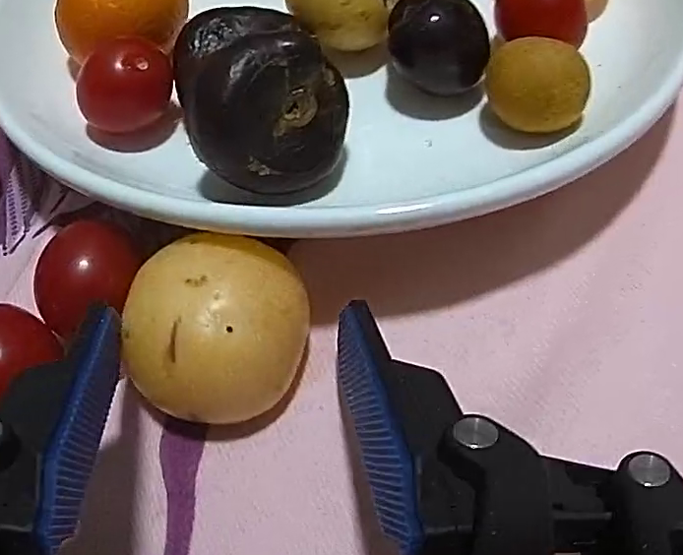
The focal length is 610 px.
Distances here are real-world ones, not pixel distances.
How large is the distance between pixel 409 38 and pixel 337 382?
0.091 m

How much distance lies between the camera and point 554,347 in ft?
0.457

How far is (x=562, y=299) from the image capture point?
0.478 ft

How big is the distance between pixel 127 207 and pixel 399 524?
8.7cm

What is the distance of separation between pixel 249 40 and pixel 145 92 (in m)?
0.040

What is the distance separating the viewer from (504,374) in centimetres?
13.8

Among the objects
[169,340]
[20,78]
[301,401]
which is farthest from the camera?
[20,78]

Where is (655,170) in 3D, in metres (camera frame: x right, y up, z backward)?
(0.095, 0.027, -0.162)

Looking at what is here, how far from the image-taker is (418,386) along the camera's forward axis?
101 millimetres

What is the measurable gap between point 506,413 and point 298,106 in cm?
8.5

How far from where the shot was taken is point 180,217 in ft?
0.403

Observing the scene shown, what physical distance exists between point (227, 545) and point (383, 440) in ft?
0.175

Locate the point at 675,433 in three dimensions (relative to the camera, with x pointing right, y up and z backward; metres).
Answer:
(0.078, -0.039, -0.123)

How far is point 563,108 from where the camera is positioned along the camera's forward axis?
0.145m

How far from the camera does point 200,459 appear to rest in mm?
134

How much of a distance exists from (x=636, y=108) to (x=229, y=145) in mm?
97

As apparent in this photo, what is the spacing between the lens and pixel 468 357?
141 mm

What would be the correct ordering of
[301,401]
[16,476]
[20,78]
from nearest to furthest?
[16,476], [301,401], [20,78]

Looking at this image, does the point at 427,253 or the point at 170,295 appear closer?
the point at 170,295

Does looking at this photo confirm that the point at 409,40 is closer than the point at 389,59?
Yes

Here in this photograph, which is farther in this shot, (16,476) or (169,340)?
(169,340)

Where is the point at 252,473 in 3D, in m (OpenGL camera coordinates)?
(-0.018, -0.045, -0.131)

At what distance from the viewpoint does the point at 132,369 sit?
12.4cm
